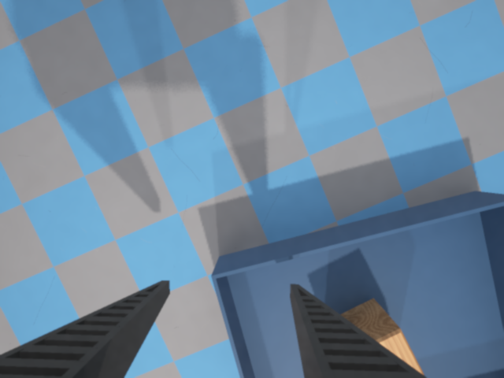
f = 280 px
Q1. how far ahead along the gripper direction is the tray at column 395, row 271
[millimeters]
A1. 37 mm

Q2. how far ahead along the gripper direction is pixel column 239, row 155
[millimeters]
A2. 40 mm

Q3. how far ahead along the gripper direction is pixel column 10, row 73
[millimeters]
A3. 39 mm

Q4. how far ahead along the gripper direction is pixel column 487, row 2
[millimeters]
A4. 43 mm

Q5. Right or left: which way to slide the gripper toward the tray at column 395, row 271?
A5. Right

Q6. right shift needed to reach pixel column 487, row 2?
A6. Yes

